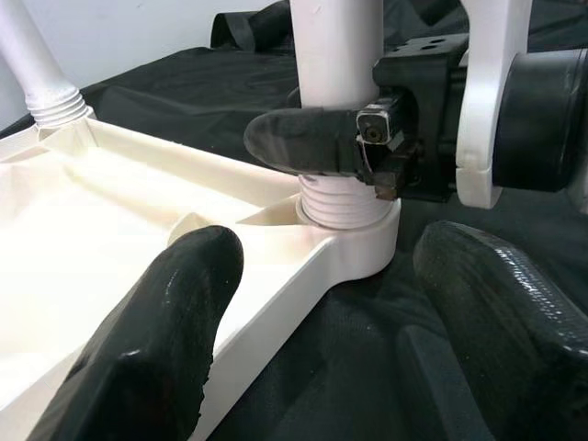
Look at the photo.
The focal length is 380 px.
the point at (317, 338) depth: 175 mm
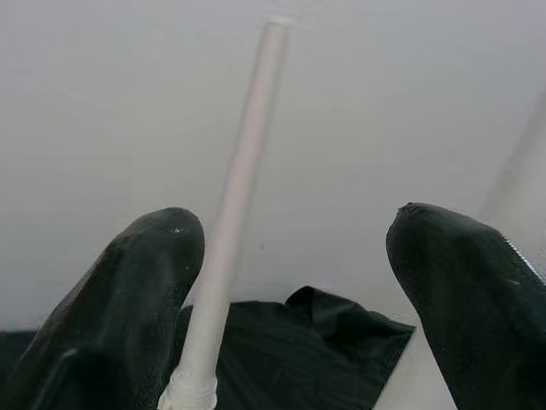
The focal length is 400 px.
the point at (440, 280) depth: 78 mm
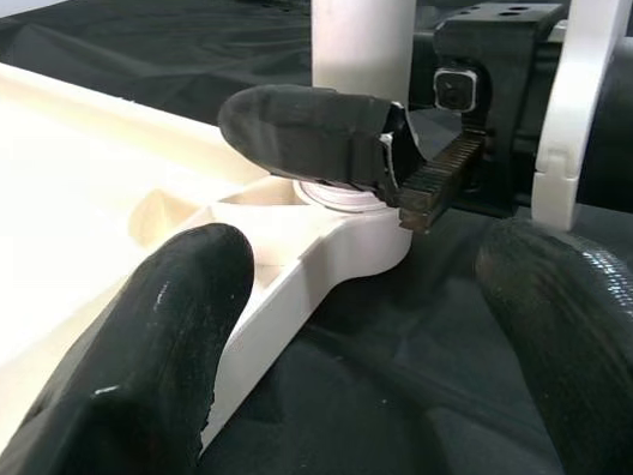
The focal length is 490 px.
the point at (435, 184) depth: 122 mm
